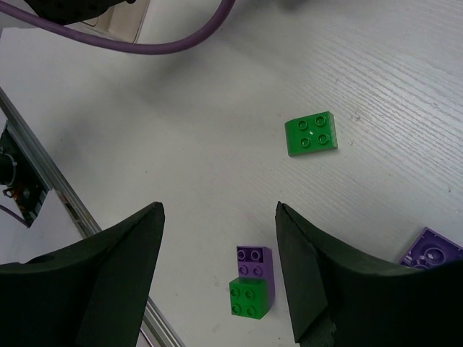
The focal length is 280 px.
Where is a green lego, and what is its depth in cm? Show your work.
Location: (248, 292)
Edges: (230, 298), (268, 298)
Span in the image = 268 - 230 = 38 px
Physical span: about 3.6 cm
Distance = focal length * physical span / span in the image = 280 * 3.6 / 38 = 26.5 cm
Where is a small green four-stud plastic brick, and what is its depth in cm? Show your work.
Location: (311, 134)
Edges: (287, 137), (334, 129)
Span in the image = sqrt((334 - 287)^2 + (137 - 129)^2) = 48 px
Physical span: about 4.4 cm
Distance = focal length * physical span / span in the image = 280 * 4.4 / 48 = 25.7 cm
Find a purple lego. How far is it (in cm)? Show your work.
Location: (255, 259)
Edges: (243, 277), (272, 274)
Span in the image = sqrt((272 - 243)^2 + (277 - 274)^2) = 29 px
Physical span: about 3.0 cm
Distance = focal length * physical span / span in the image = 280 * 3.0 / 29 = 29.0 cm
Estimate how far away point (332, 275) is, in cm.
7.0
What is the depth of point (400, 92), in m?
0.235
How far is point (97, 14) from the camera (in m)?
0.240
